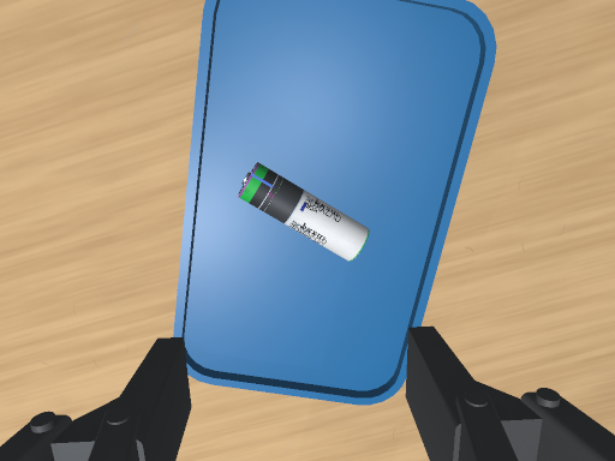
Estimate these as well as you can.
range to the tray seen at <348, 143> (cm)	25.3
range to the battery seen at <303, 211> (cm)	24.3
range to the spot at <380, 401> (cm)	29.7
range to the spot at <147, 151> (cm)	25.7
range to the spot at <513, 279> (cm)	28.2
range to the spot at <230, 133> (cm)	25.1
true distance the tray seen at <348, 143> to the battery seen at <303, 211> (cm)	4.5
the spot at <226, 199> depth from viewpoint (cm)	26.2
